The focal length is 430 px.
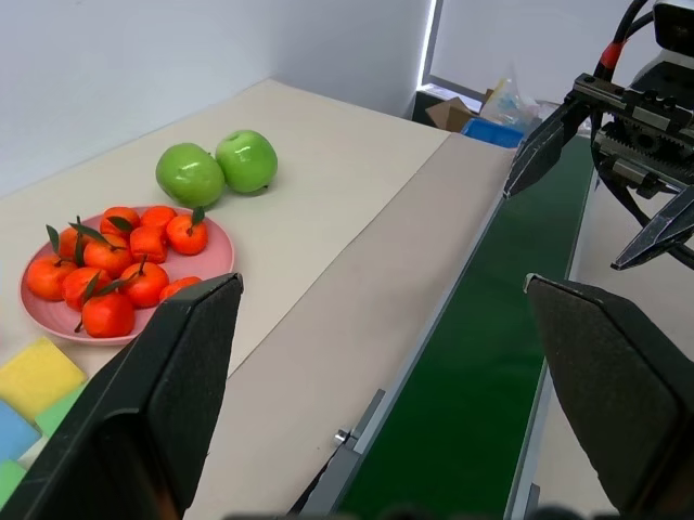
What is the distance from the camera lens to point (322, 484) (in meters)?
0.22

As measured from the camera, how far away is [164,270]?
390 millimetres

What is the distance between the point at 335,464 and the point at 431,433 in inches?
2.35

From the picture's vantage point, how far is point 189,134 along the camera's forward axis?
66.3 cm

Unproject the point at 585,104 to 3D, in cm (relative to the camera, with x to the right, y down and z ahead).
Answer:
(12.9, -8.6, 22.8)

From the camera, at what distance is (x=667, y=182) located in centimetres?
20.4

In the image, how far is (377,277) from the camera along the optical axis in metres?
0.45

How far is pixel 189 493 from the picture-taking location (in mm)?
70

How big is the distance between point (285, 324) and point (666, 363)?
34.7cm

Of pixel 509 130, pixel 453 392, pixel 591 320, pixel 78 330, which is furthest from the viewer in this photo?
pixel 509 130

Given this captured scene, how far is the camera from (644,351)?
6.6cm

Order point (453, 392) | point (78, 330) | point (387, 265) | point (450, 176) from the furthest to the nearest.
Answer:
point (450, 176) > point (387, 265) > point (78, 330) > point (453, 392)

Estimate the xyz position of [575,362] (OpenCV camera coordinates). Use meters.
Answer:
(0.045, 0.020, 0.083)

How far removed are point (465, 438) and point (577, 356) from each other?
0.19 metres

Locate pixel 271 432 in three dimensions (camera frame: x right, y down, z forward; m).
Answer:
(-0.054, 0.125, 0.313)

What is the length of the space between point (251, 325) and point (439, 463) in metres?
0.21

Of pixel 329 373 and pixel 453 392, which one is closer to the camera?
pixel 453 392

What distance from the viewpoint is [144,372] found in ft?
0.20

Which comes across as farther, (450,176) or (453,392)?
(450,176)

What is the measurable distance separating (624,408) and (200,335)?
0.07 metres

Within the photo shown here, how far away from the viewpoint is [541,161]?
0.22 m

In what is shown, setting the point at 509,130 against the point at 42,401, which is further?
the point at 509,130

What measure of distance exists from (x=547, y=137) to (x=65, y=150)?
583 millimetres
